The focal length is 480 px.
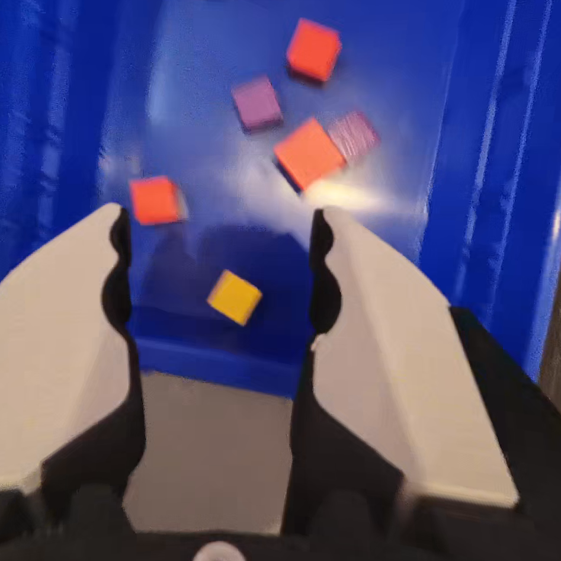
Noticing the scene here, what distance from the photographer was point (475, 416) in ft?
0.251

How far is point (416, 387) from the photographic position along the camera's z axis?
80 mm

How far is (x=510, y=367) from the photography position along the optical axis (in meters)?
0.086

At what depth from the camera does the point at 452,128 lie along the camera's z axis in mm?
245

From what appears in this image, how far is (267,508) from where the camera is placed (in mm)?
287

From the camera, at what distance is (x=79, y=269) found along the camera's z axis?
3.71 inches

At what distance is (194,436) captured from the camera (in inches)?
11.15

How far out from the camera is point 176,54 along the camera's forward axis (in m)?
0.254

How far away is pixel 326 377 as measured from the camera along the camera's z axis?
79 mm
